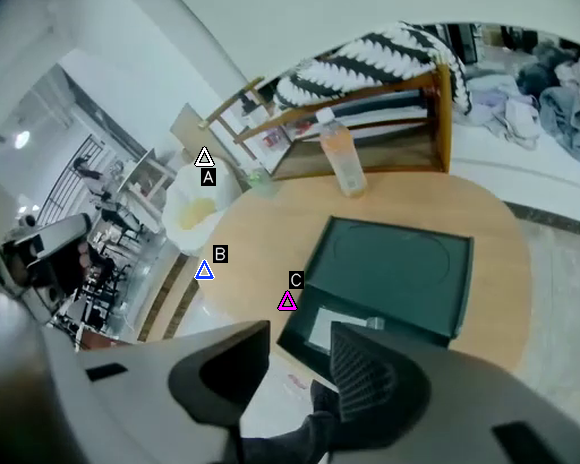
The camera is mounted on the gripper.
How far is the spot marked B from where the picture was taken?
I'd estimate 64.6 cm.
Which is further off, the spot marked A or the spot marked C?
The spot marked A is the farther one.
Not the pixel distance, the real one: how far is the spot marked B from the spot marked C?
The distance is about 43.4 cm.
